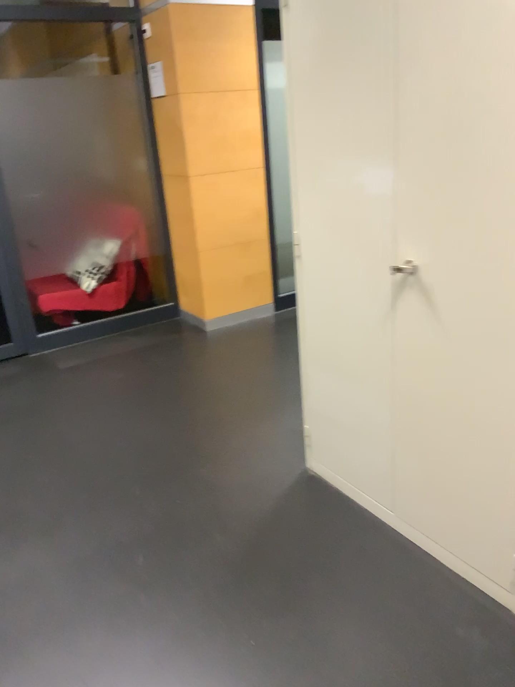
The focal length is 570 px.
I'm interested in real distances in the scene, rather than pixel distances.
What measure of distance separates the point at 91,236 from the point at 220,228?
911 millimetres

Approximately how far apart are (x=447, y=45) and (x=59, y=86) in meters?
3.00

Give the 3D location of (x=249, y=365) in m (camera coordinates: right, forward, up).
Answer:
(-0.04, 3.49, -0.18)

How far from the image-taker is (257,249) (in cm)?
427

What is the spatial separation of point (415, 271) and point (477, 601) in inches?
38.8

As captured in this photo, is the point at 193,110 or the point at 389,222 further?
the point at 193,110

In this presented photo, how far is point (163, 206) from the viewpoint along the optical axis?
13.8 ft

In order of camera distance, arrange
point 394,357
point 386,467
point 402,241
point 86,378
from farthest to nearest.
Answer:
point 86,378 → point 386,467 → point 394,357 → point 402,241

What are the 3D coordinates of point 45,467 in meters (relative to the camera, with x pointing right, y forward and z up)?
(-0.94, 2.56, -0.59)

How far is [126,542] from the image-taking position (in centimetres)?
206

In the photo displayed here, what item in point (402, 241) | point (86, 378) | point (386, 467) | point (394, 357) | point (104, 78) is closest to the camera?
point (402, 241)

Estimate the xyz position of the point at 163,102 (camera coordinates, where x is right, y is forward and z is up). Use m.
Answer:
(-0.61, 3.74, 1.53)

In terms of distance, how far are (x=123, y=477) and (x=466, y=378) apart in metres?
1.52

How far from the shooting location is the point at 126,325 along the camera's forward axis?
4234 mm

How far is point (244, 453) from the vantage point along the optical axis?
2.56m

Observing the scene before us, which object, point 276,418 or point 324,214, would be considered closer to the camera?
point 324,214

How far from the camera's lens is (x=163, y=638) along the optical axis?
1.66 metres

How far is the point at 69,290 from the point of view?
407 cm

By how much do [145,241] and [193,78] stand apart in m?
1.23

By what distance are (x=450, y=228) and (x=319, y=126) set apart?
59 cm

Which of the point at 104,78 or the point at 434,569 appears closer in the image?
the point at 434,569

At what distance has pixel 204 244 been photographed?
3957 mm

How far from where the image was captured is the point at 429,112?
145 cm
